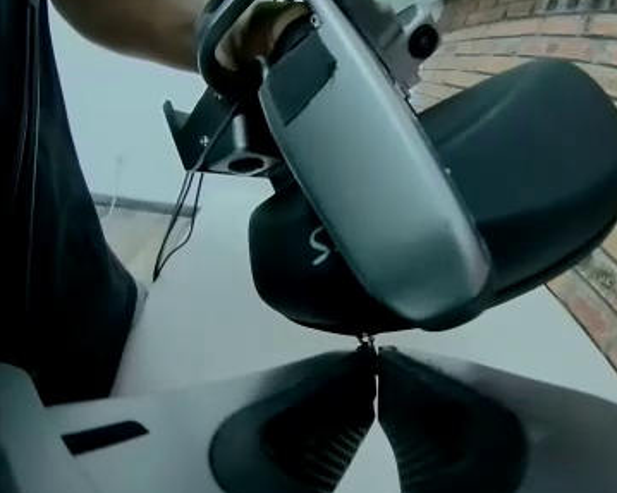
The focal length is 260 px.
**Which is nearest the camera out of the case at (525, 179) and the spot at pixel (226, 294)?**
the case at (525, 179)

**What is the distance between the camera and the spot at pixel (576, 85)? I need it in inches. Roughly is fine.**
about 2 inches

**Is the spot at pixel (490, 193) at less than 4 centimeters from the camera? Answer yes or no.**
no

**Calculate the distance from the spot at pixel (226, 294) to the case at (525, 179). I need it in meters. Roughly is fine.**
about 0.30 meters

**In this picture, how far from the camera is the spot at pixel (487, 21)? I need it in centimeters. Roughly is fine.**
about 49 centimeters

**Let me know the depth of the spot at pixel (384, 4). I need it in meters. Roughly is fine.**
about 0.09 meters

